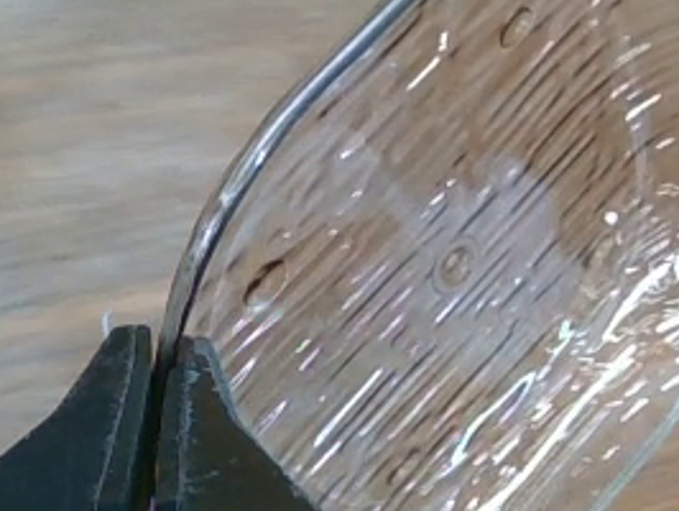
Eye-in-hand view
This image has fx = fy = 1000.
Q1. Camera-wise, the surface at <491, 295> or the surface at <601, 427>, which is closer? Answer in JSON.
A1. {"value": "surface at <491, 295>"}

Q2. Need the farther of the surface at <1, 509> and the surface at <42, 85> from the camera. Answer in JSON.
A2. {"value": "surface at <42, 85>"}

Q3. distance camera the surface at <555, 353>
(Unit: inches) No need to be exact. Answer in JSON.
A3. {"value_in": 8}

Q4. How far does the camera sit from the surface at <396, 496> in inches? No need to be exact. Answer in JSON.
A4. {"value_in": 8}

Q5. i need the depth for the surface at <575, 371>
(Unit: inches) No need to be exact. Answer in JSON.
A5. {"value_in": 9}

